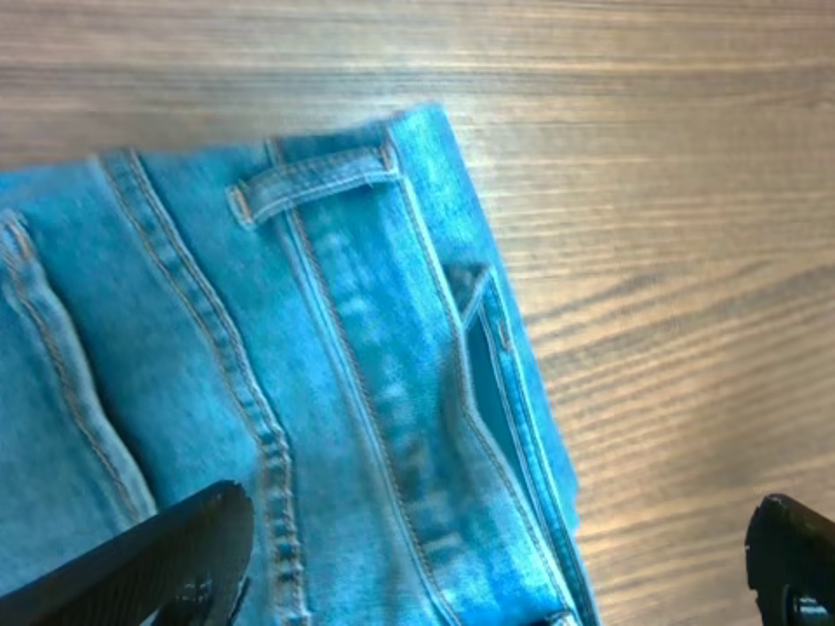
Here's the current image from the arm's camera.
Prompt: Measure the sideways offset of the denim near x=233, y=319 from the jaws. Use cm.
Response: Left by 8.2 cm

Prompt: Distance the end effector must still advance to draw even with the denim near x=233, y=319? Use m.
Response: About 0.083 m

